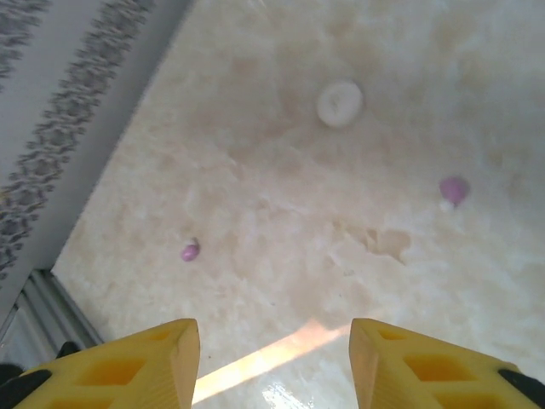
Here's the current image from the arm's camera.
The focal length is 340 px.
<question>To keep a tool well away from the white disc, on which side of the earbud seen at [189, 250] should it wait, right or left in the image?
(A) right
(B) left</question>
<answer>B</answer>
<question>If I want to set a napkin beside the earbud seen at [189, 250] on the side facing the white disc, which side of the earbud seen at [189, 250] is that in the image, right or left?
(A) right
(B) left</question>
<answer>A</answer>
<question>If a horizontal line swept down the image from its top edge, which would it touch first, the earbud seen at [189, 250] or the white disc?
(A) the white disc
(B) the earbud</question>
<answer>A</answer>
